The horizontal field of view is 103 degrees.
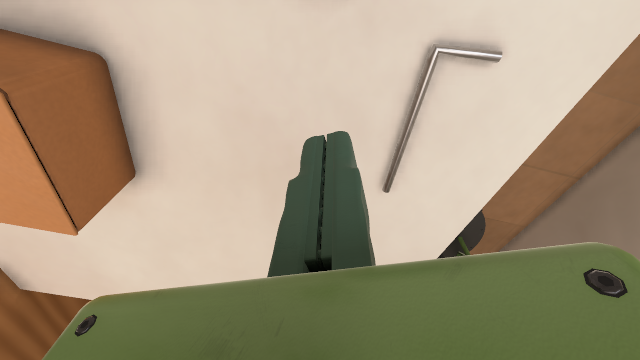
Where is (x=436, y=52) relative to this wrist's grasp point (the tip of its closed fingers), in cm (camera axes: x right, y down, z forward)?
(9.8, -8.9, 8.5)

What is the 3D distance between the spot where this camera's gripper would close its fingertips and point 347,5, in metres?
0.146

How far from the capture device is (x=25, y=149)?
0.650 feet

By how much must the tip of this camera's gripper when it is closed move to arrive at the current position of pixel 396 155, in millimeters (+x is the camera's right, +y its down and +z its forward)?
(83, -3, 154)

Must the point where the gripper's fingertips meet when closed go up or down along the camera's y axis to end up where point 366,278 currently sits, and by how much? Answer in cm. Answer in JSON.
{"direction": "down", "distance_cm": 4.3}

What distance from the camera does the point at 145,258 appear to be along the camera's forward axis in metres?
0.470

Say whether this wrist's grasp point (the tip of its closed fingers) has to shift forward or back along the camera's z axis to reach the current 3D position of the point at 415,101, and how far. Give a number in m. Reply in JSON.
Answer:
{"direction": "forward", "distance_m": 0.114}

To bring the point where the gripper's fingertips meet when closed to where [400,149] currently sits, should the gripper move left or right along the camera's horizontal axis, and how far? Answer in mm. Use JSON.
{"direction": "right", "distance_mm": 86}

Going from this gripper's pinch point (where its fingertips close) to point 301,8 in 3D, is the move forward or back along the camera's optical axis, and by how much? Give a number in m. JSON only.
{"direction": "forward", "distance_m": 0.077}

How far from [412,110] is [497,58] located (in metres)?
0.082

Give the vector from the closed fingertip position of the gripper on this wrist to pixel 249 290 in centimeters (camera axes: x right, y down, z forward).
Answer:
(-2.0, 4.8, -9.3)

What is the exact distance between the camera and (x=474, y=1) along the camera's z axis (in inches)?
8.37

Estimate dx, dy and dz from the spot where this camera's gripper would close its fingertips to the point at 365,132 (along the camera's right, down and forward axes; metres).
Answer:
(0.046, -0.029, 0.147)

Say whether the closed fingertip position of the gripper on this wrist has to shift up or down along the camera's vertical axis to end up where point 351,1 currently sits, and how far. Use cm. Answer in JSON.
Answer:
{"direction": "up", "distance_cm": 12.6}

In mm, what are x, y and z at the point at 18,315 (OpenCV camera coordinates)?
(-682, 306, 577)

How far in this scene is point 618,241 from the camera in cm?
101.6

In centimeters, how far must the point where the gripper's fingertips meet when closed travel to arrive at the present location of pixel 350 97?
14.0

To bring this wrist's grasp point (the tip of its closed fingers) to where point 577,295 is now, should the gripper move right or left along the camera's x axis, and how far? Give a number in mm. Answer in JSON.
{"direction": "right", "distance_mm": 30}

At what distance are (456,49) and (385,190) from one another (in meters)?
0.170
